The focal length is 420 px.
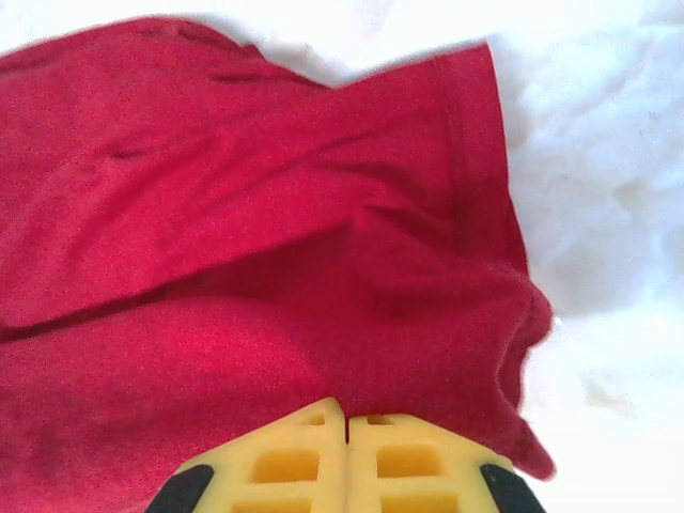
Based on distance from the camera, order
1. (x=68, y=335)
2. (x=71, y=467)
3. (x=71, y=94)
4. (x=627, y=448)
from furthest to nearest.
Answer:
(x=71, y=94) → (x=68, y=335) → (x=71, y=467) → (x=627, y=448)

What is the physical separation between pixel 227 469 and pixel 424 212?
0.447 ft

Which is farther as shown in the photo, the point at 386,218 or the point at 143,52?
the point at 143,52

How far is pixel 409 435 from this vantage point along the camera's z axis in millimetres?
73

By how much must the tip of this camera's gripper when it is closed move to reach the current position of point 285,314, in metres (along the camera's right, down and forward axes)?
(-0.023, -0.014, 0.074)

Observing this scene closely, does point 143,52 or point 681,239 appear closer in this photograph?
point 681,239

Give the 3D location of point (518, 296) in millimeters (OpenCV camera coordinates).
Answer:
(61, 12, 145)

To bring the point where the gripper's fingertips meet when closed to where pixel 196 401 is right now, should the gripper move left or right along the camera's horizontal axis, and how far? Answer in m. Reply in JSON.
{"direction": "left", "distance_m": 0.061}

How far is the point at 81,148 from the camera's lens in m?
0.231

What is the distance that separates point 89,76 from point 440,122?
0.200 meters

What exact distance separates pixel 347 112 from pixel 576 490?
0.181 m

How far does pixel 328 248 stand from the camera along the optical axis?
185 mm

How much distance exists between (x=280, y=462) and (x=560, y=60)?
19.1cm

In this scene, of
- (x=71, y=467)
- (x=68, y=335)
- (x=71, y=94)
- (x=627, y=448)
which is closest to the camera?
(x=627, y=448)

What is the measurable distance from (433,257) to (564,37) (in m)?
0.111

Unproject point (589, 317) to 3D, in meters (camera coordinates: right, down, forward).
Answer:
(0.099, 0.023, 0.166)

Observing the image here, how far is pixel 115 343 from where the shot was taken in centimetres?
19.8

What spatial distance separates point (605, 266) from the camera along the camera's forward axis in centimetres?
16.6

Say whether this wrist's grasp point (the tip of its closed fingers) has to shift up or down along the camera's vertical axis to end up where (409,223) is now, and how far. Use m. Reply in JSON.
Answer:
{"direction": "up", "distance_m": 0.051}

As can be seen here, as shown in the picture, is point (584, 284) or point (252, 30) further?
point (252, 30)

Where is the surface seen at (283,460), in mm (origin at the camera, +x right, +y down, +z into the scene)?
(-10, 34, 71)

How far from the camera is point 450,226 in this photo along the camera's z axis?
0.176m

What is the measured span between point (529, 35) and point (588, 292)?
0.114m

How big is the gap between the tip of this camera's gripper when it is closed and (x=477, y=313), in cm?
6.7

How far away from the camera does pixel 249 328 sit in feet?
0.548

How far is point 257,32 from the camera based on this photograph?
23.0cm

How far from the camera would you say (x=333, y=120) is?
0.189 meters
